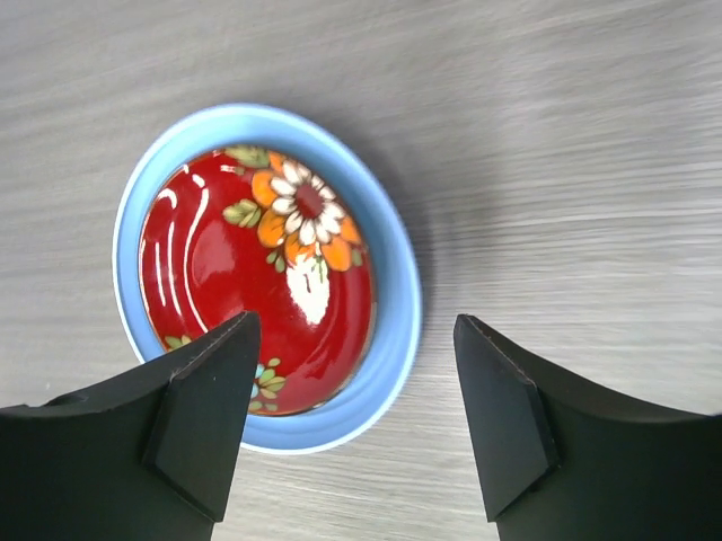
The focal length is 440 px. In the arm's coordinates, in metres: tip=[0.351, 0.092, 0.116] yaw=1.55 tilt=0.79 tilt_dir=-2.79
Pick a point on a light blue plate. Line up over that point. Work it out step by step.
Light blue plate: pixel (322, 428)
Spot straight below the gripper: (407, 285)
Error right in the picture ≈ -0.051 m
Error up in the picture ≈ -0.090 m
Picture right, in the arm's axes = (cos(yaw), sin(yaw)) = (cos(1.55), sin(1.55)) = (0.021, 1.000)
Picture up, in the arm's axes = (-sin(yaw), cos(yaw)) = (-1.000, 0.021)
Move = error right × picture right + error up × picture up = -0.051 × (0.021, 1.000) + (-0.090) × (-1.000, 0.021) = (0.089, -0.053) m
Goal = tip + move = (0.351, 0.092) + (0.089, -0.053) = (0.440, 0.039) m
Distance to move = √(0.089² + (-0.053)²) = 0.104 m
Already lined up (within 0.02 m)? 0.104 ≥ 0.02, so no
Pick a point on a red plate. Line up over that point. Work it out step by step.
Red plate: pixel (246, 231)
Spot straight below the gripper: (407, 285)
Error right in the picture ≈ -0.098 m
Error up in the picture ≈ 0.024 m
Picture right, in the arm's axes = (cos(yaw), sin(yaw)) = (cos(1.55), sin(1.55)) = (0.021, 1.000)
Picture up, in the arm's axes = (-sin(yaw), cos(yaw)) = (-1.000, 0.021)
Move = error right × picture right + error up × picture up = -0.098 × (0.021, 1.000) + 0.024 × (-1.000, 0.021) = (-0.026, -0.097) m
Goal = tip + move = (0.351, 0.092) + (-0.026, -0.097) = (0.325, -0.005) m
Distance to move = √((-0.026)² + (-0.097)²) = 0.100 m
Already lined up (within 0.02 m)? 0.100 ≥ 0.02, so no
